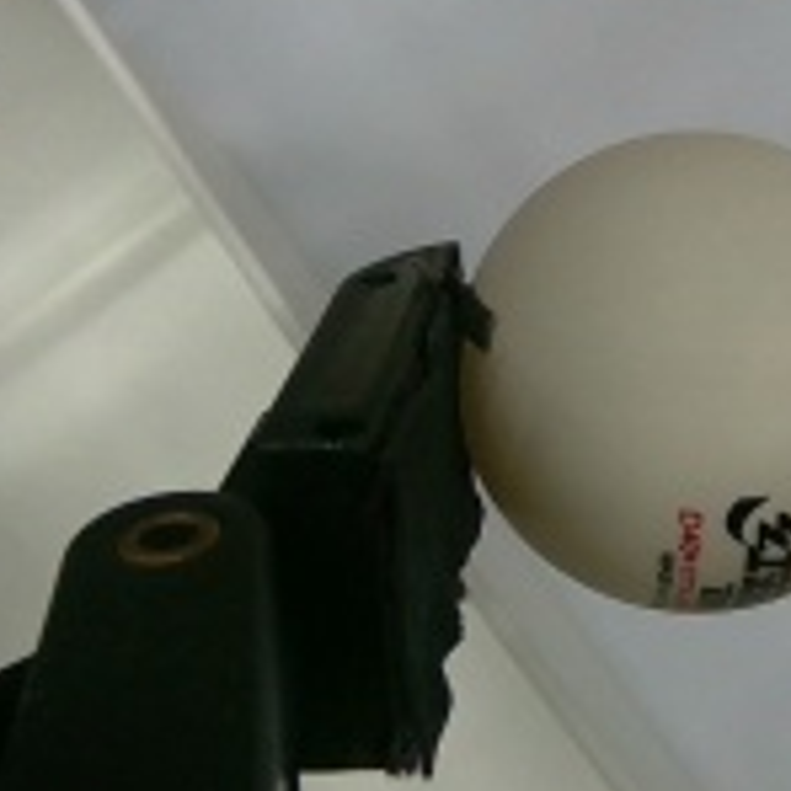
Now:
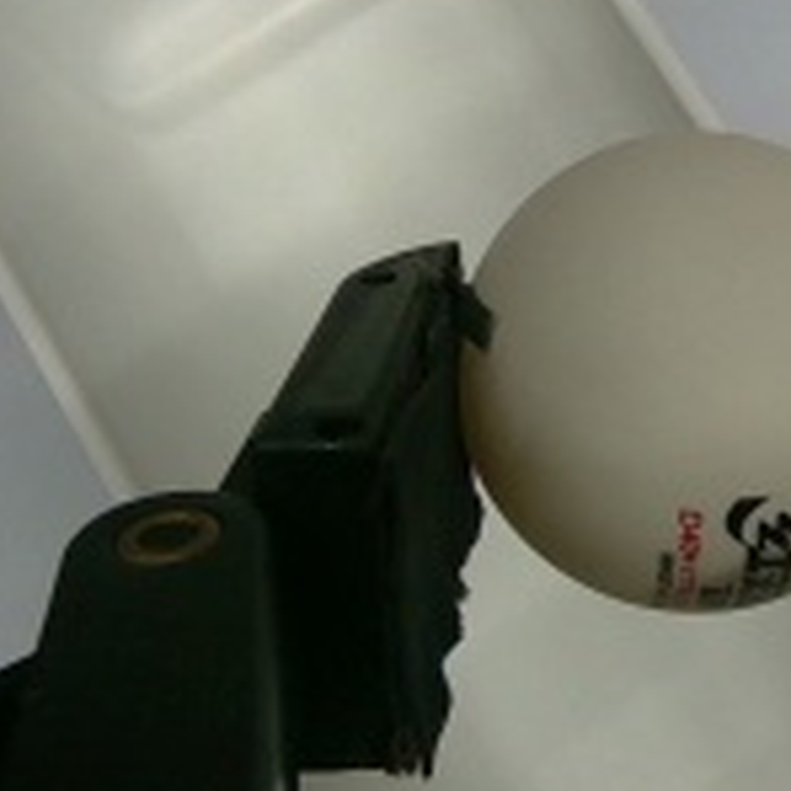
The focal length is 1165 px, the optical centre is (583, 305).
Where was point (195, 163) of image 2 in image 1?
[1, 424]
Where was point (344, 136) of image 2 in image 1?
[140, 390]
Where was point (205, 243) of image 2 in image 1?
[14, 501]
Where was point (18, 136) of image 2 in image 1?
out of view
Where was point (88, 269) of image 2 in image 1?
out of view
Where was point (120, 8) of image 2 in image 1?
out of view
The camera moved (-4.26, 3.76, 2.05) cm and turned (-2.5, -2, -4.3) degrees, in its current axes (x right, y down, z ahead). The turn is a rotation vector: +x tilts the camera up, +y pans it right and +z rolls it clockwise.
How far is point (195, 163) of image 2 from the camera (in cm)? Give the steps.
In image 1: (1, 424)
Lens distortion: small
With the camera's turn undone = (1, 424) rotated by (2.5, 2, 4.3) degrees = (47, 330)
Shift in y = 330 - 163 = 167 px
Pixels from centre = 330 - 305 = 25 px
Depth = (focal length * move down - pixels from centre * move ahead) / shift = (1165 * 3.76 - 25 * 2.05) / 167 = (4380.4 - 51.25) / 167 = 4329.15 / 167 = 25.9 cm
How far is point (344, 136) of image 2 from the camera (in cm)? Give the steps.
In image 1: (140, 390)
Lens distortion: small
With the camera's turn undone = (140, 390) rotated by (2.5, 2, 4.3) degrees = (183, 307)
Shift in y = 307 - 136 = 171 px
Pixels from centre = 307 - 305 = 2 px
Depth = (focal length * move down - pixels from centre * move ahead) / shift = (1165 * 3.76 - 2 * 2.05) / 171 = (4380.4 - 4.1) / 171 = 4376.3 / 171 = 25.6 cm
